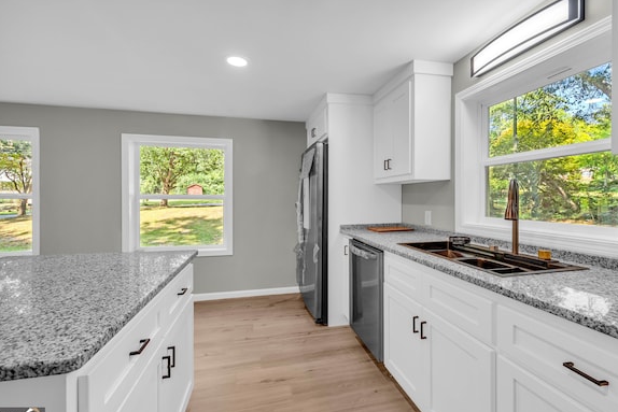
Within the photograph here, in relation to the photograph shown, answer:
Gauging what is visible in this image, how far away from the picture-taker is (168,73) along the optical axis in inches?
98.3

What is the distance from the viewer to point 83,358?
2.17 ft

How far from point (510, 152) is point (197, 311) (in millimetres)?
3305

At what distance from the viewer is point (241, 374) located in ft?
7.06

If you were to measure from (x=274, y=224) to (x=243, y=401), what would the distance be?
7.30ft

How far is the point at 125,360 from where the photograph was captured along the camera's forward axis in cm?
91

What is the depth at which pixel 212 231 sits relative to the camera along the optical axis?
151 inches

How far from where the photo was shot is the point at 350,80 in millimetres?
2587

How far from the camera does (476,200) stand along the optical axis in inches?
86.3

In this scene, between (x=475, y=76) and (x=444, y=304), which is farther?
(x=475, y=76)

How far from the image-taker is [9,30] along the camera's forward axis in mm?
1902

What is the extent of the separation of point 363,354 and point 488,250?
1.27 metres

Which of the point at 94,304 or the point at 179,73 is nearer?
the point at 94,304

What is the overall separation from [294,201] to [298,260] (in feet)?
2.64

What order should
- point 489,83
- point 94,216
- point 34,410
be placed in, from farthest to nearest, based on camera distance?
point 94,216, point 489,83, point 34,410

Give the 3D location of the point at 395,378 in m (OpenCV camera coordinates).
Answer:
(0.56, 1.10, 1.92)

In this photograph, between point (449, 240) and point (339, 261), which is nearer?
point (449, 240)

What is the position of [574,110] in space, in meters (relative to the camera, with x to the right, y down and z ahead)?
(1.46, -0.53, 1.58)

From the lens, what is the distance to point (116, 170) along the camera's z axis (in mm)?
3534

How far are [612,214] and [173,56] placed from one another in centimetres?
282

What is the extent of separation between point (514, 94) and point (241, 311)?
315 cm

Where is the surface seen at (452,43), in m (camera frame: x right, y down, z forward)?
(0.98, -1.11, 1.99)

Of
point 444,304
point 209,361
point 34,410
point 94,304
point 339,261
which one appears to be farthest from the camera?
point 339,261
